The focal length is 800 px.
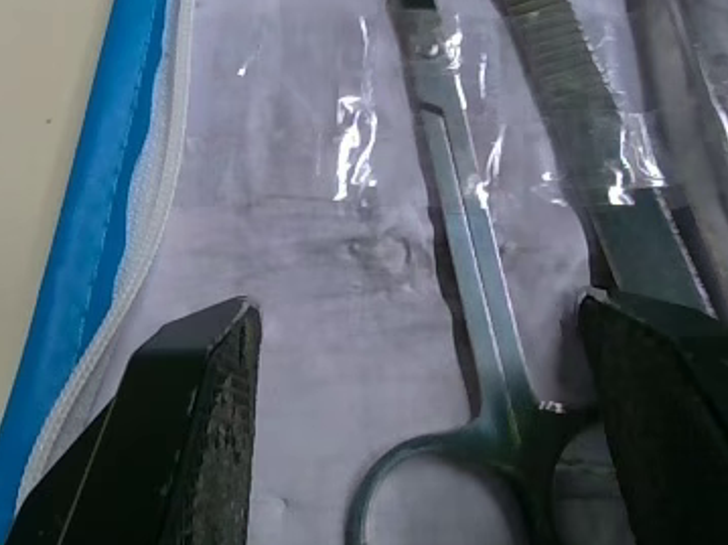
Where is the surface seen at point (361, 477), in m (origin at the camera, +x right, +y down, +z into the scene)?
(0.000, 0.025, 0.101)

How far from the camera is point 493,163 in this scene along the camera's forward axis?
0.112m

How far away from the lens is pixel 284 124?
0.386ft

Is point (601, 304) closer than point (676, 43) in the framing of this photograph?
Yes

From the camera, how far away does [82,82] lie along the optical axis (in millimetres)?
134

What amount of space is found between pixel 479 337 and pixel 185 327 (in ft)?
0.132

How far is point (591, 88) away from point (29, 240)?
0.290 feet

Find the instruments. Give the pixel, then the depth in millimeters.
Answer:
[477,363], 104 millimeters

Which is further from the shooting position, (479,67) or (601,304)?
(479,67)

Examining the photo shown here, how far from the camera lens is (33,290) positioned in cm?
12.0

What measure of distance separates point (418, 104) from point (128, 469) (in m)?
0.072

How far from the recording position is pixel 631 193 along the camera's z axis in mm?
108

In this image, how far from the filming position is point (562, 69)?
117 mm

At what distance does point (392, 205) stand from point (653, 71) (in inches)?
1.70

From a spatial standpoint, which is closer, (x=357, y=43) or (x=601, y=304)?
(x=601, y=304)

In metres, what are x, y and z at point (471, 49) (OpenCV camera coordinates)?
(0.016, -0.034, 0.120)

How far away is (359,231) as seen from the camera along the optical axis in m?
0.110

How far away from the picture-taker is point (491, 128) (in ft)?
0.375
